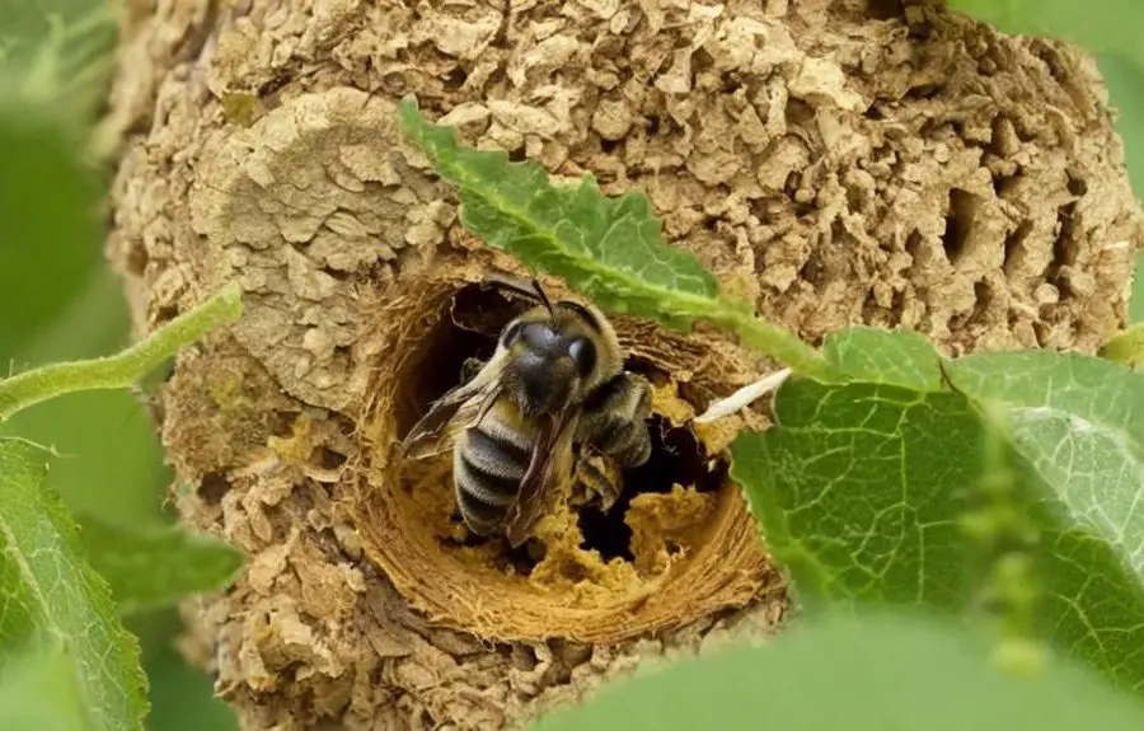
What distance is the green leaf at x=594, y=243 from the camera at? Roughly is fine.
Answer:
0.10 metres
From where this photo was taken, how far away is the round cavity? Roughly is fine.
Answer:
0.13 metres
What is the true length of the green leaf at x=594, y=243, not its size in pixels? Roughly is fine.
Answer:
0.02 metres
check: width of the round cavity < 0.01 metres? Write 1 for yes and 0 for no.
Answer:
0
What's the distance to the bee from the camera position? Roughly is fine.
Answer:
0.12 metres
